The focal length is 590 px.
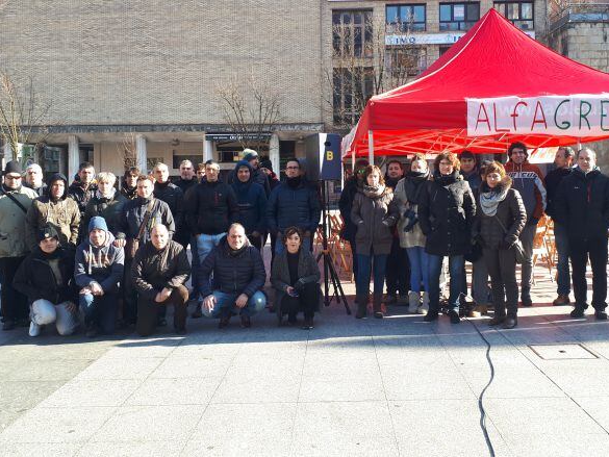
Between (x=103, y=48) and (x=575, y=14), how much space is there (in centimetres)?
2645

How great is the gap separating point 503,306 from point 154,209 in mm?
4084

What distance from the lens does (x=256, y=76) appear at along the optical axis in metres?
35.6

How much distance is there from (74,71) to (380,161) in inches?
854

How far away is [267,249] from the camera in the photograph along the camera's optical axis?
14871 mm

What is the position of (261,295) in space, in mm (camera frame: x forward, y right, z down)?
(6631, -476, 744)

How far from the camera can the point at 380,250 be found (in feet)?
22.4

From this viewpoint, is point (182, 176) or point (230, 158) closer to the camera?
point (182, 176)

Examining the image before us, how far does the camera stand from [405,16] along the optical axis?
121ft

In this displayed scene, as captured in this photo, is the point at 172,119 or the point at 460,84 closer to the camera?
the point at 460,84

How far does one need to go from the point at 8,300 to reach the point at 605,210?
6794mm

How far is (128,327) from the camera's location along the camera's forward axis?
22.6 ft

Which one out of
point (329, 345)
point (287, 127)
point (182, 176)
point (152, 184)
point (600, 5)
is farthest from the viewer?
point (287, 127)

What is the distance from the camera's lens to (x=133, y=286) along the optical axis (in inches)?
253

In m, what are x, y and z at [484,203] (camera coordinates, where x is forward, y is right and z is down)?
(6.19, 1.89, -0.26)

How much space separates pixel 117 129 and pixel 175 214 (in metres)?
30.4

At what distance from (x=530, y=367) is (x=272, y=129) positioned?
103ft

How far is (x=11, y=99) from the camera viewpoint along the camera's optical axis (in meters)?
30.9

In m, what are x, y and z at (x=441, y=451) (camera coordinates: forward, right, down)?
(3.44, 0.80, 1.30)

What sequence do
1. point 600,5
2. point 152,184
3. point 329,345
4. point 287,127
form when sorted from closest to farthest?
point 329,345 → point 152,184 → point 600,5 → point 287,127

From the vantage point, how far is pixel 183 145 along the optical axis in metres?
40.3

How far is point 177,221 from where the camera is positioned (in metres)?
7.84

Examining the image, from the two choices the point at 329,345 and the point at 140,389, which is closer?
the point at 140,389
